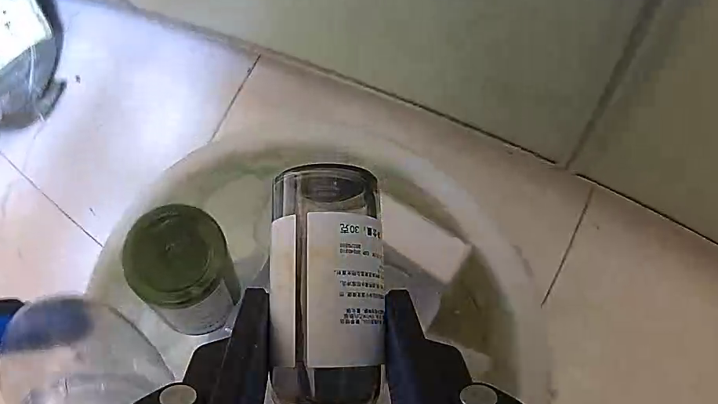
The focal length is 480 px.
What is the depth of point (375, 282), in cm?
11.2
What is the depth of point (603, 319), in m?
0.223
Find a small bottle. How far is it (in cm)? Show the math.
Position in the image: (327, 292)
Edges: (270, 330), (383, 330)
Size in the image = 383 - 270 = 113 px
Real size ~ 2.6 cm
Depth = focal length * real size / size in the image = 480 * 2.6 / 113 = 11.0 cm
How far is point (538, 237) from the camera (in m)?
0.244
